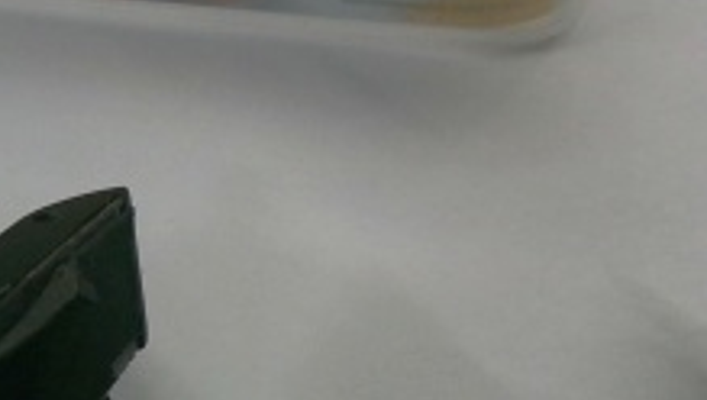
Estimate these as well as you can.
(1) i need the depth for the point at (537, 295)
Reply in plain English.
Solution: 4.8 inches or so.
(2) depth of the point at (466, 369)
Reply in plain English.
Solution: The point at (466, 369) sits about 4.6 inches away.
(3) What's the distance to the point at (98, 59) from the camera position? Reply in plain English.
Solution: Close to 6.5 inches.
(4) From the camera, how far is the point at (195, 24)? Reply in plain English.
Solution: Around 6.5 inches.
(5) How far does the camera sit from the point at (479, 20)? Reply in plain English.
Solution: Estimated at 5.7 inches.
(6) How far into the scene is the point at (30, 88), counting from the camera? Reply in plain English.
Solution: Looks like 6.4 inches.
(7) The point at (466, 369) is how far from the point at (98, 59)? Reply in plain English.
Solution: The distance is about 4.2 inches.
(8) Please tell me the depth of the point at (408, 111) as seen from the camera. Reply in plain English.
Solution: Roughly 5.7 inches.
